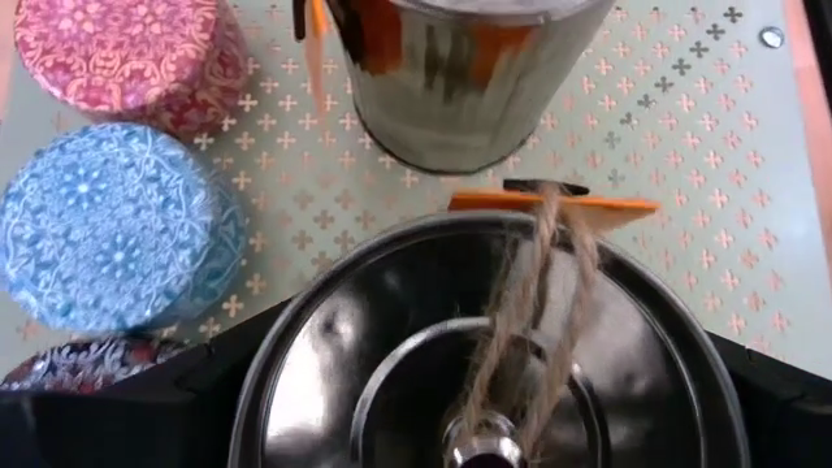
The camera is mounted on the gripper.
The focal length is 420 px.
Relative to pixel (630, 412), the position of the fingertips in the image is higher.
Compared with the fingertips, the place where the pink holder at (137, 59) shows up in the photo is higher.
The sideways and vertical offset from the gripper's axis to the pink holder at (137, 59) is 9.7 cm left and 6.3 cm up.
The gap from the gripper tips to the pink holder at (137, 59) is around 12.3 cm.
